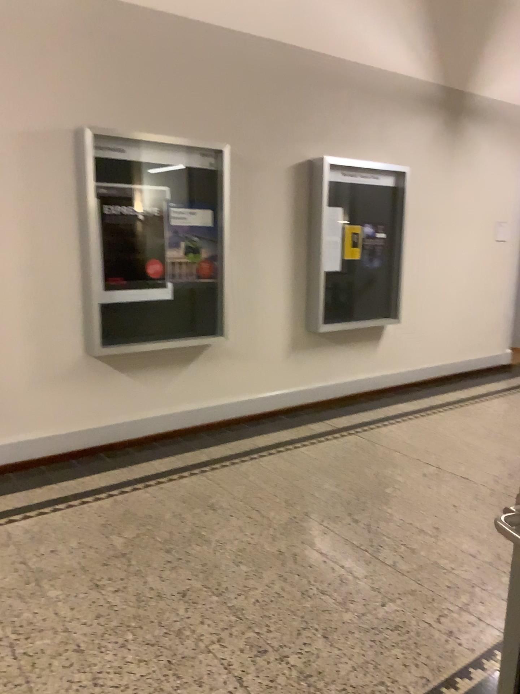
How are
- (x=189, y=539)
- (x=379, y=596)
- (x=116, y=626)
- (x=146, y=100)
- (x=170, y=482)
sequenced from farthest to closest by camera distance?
1. (x=146, y=100)
2. (x=170, y=482)
3. (x=189, y=539)
4. (x=379, y=596)
5. (x=116, y=626)

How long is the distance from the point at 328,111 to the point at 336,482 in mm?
3147

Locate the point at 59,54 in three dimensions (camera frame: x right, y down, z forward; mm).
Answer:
(-1250, -1786, 3619)

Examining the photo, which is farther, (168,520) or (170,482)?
(170,482)

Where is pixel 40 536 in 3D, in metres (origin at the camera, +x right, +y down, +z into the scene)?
(-1.11, 1.00, 2.93)

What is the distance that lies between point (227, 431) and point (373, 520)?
1.69 meters

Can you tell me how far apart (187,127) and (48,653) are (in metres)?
3.43

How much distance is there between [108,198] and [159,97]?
834 millimetres

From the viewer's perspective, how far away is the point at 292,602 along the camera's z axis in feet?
8.06

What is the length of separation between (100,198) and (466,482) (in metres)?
3.01

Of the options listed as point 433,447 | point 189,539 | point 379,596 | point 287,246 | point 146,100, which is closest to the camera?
point 379,596

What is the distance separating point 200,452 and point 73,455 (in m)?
0.89

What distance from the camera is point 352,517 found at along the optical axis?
3195 mm

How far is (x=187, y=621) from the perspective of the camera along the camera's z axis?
2318mm

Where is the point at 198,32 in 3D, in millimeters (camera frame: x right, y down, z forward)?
(-442, -2214, 4168)

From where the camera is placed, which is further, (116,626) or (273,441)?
(273,441)

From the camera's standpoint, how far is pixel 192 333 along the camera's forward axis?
14.4 ft

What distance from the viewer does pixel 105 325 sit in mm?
4000

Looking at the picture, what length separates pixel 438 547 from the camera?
2891 millimetres

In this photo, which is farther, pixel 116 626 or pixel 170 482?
pixel 170 482

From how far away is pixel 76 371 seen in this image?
4.00 m

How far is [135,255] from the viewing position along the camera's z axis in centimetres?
405

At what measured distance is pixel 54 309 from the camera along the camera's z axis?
3.85m
